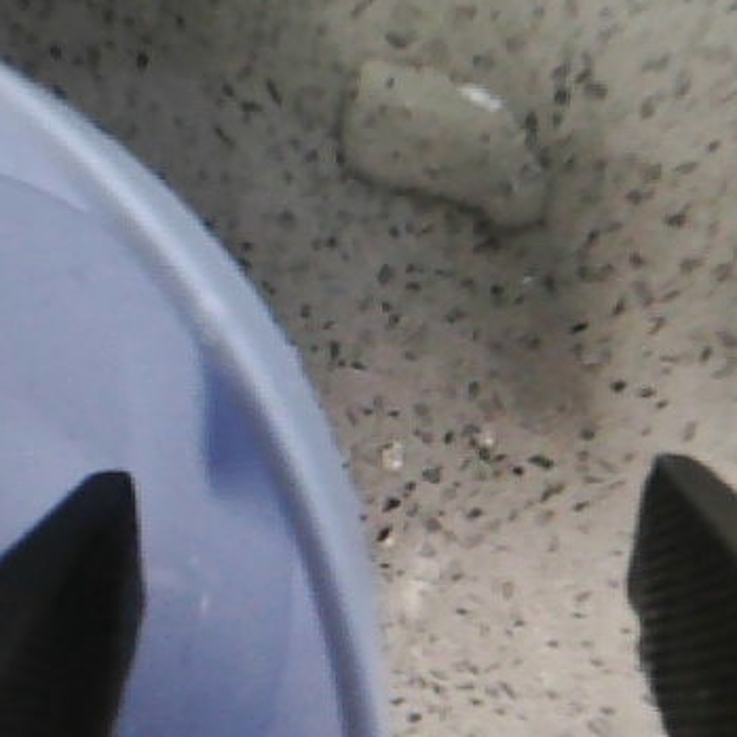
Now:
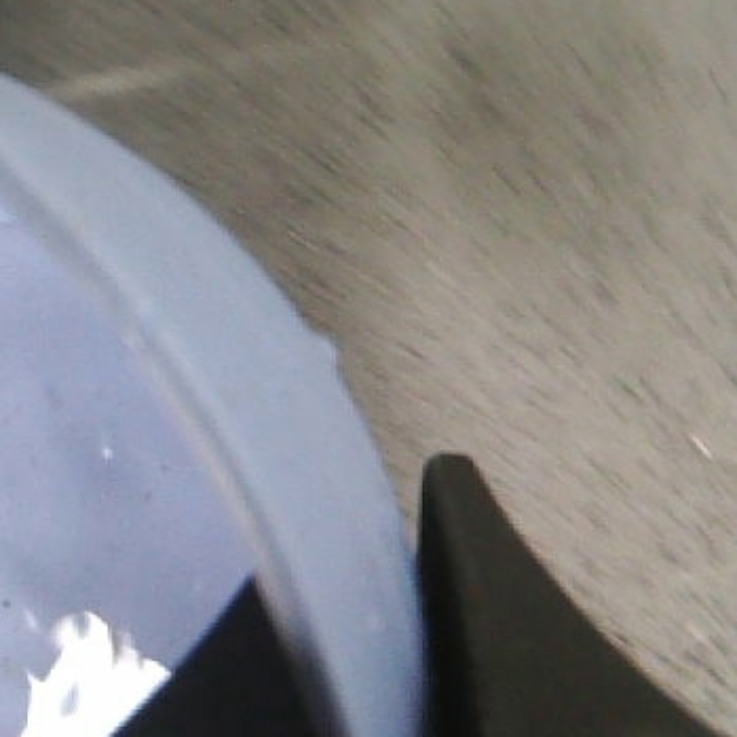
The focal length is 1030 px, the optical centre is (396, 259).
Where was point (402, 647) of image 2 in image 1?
moved
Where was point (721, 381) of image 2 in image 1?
[387, 59]
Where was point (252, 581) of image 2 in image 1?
on the gripper
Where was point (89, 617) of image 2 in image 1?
out of view
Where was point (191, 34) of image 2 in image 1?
out of view
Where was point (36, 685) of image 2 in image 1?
out of view
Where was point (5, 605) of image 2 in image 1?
out of view
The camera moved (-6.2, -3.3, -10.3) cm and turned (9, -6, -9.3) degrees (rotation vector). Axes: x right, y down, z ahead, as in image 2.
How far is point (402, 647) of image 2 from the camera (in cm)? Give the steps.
In image 1: it moved, so can't triangulate
Depth: about 9.0 cm
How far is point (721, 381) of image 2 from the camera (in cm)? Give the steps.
In image 1: (387, 59)
Lens distortion: small
Corrected for the turn = (387, 59) rotated by (-9, 6, 9.3) degrees = (513, 232)
Disparity in x = 513 - 721 = -208 px
Pixels from centre = 513 - 396 = 117 px
Depth = (focal length * move right - pixels from centre * move ahead) / disparity = (1030 * (-6.2) - 117 * (-10.3)) / (-208) = (-6386 - (-1205.1)) / (-208) = -5180.9 / (-208) = 24.9 cm
